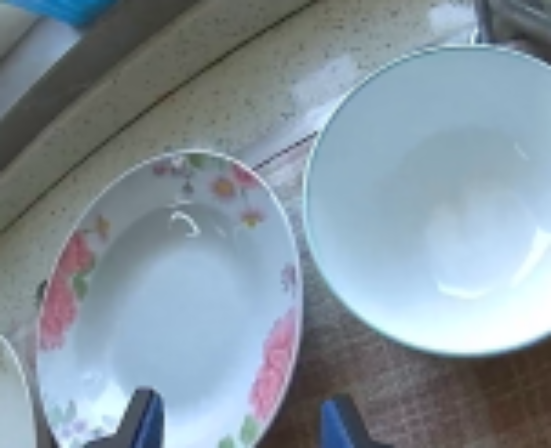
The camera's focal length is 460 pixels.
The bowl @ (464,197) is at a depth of 17.2cm.
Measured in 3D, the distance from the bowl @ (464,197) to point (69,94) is 31.2cm.
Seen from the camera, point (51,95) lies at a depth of 33.7cm.
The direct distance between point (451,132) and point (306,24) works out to 19.6cm.
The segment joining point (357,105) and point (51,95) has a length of 28.0cm.
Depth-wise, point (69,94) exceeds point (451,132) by 17.8cm.
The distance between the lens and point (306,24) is 32.0cm.
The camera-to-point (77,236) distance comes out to 26.6cm.
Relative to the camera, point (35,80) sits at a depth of 32.7cm.
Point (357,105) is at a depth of 16.7cm.
